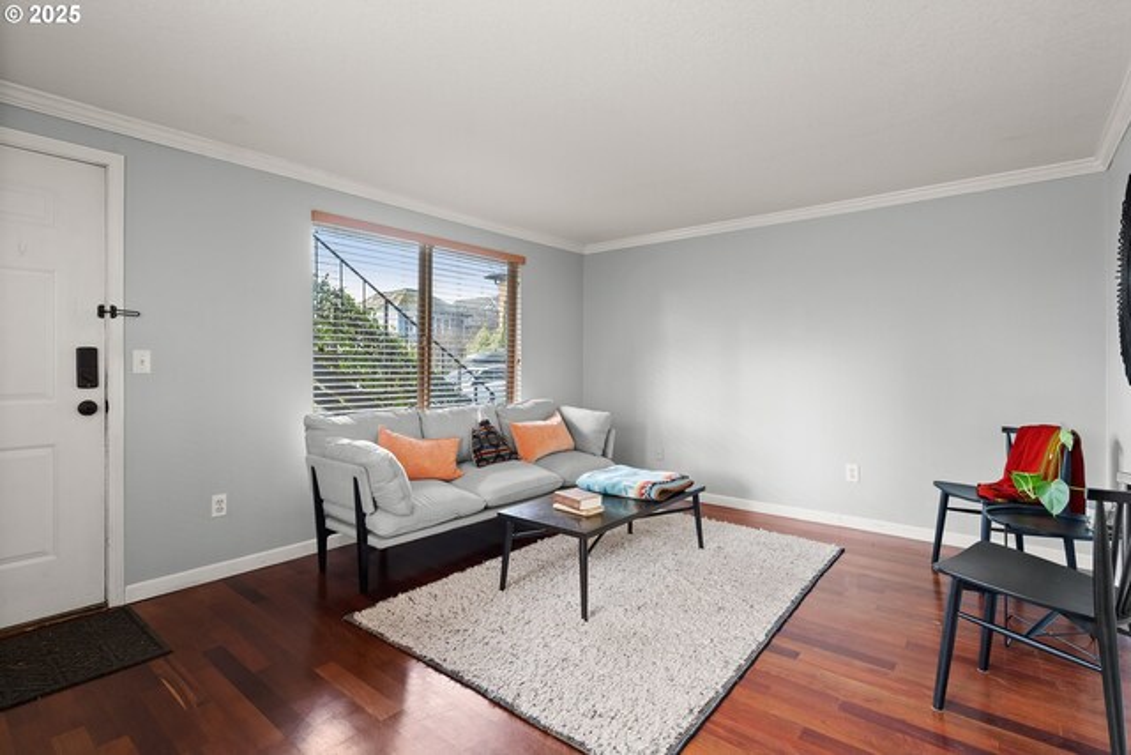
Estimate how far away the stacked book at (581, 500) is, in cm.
301.4
